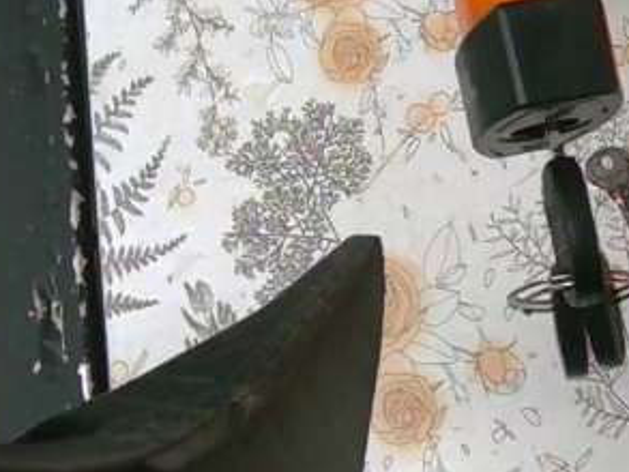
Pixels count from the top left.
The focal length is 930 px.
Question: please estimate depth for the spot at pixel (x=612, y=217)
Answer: That's 0.348 m.

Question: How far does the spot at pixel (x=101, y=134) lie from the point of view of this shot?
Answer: Depth: 0.416 m.

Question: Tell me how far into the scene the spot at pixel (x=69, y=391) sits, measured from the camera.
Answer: It's 0.399 m away.

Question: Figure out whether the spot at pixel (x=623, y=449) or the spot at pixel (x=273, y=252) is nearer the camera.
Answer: The spot at pixel (x=623, y=449) is closer to the camera.

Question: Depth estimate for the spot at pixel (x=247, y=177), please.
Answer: Close to 0.394 m.

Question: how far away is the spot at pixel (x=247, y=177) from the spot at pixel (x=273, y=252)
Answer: Estimated: 0.034 m.

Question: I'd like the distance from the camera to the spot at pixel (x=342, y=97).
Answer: Looks like 0.388 m.

